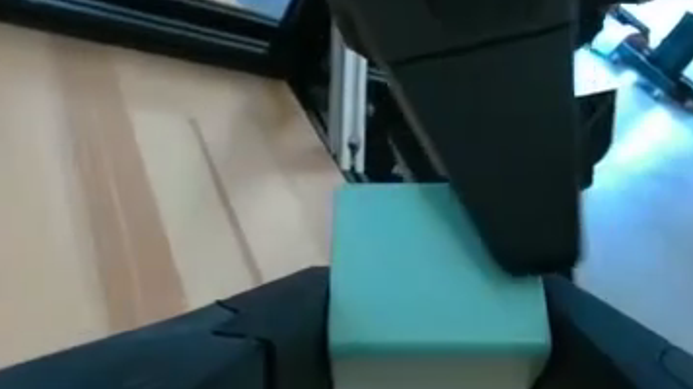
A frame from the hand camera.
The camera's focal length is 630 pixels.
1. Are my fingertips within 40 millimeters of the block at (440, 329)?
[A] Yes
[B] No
A
